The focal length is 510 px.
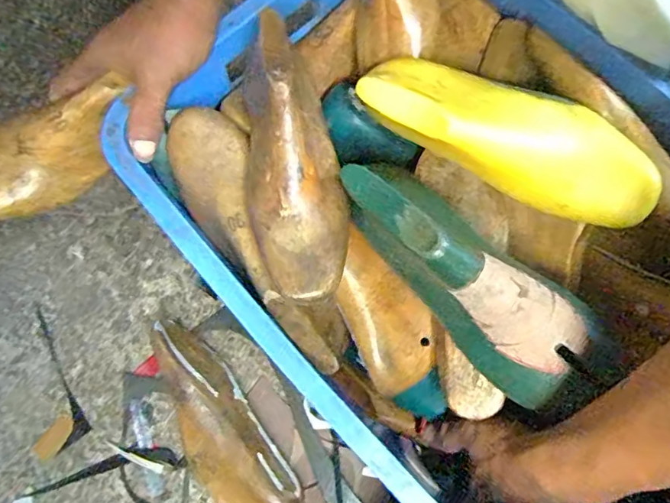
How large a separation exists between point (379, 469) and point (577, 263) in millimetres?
229

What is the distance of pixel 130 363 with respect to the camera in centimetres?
63.0

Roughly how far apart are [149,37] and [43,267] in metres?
0.397

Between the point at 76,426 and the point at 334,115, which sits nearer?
the point at 334,115

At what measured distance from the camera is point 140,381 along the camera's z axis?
619mm

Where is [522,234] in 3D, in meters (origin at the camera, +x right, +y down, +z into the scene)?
(0.155, -0.014, 0.423)

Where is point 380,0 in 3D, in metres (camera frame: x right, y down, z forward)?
(0.038, -0.205, 0.426)

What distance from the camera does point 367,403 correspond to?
50.0 cm

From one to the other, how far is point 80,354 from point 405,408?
1.336ft

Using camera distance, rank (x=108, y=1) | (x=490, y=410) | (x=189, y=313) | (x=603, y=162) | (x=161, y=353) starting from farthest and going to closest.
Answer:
(x=108, y=1), (x=189, y=313), (x=161, y=353), (x=490, y=410), (x=603, y=162)

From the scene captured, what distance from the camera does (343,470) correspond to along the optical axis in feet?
1.887

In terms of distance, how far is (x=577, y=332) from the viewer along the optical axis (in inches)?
14.10

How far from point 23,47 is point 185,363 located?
0.546 m

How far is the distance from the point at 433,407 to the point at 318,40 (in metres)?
0.351

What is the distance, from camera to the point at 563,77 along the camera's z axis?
0.403 m

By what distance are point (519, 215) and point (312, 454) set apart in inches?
14.06

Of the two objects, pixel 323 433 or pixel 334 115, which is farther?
pixel 323 433

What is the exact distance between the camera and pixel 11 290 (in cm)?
65.6

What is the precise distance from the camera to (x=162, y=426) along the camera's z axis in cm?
61.0

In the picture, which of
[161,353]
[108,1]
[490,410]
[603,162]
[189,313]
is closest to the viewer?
[603,162]

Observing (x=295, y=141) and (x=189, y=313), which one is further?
(x=189, y=313)

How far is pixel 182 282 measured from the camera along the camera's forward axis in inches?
25.66

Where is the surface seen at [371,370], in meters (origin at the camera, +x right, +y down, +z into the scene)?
(0.032, 0.103, 0.441)
